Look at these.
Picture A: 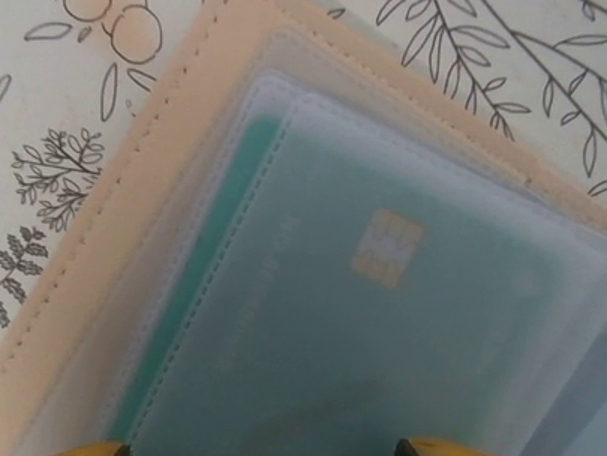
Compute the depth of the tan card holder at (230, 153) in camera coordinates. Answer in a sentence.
The tan card holder at (230, 153) has a depth from the camera of 10.2 centimetres.
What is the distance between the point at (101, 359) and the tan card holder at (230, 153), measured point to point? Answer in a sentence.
The distance from the point at (101, 359) to the tan card holder at (230, 153) is 4.4 centimetres.
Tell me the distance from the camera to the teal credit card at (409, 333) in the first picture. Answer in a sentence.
The estimated depth of the teal credit card at (409, 333) in the first picture from the camera is 10.1 centimetres.
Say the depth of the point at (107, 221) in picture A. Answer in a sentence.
The depth of the point at (107, 221) in picture A is 10.2 centimetres.
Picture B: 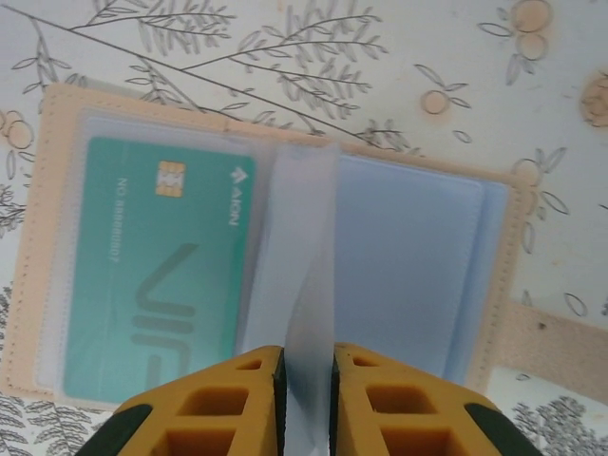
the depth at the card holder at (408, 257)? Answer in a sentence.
The camera is separated from the card holder at (408, 257) by 12.7 centimetres.
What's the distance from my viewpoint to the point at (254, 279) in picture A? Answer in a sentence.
The range from the camera to the point at (254, 279) in picture A is 10.1 centimetres.
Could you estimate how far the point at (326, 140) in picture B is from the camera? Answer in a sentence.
The point at (326, 140) in picture B appears at a camera distance of 12.6 centimetres.
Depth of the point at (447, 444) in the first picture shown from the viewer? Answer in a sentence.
The image puts the point at (447, 444) in the first picture shown at a depth of 8.8 centimetres.
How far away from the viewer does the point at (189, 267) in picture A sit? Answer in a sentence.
The camera is separated from the point at (189, 267) in picture A by 10.2 centimetres.
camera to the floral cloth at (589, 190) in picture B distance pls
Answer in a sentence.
In camera coordinates, the floral cloth at (589, 190) in picture B has a depth of 12.5 centimetres.
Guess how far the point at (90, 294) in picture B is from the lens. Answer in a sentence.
The camera is separated from the point at (90, 294) in picture B by 12.9 centimetres.
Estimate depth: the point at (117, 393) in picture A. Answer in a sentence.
The range from the camera to the point at (117, 393) in picture A is 10.4 centimetres.
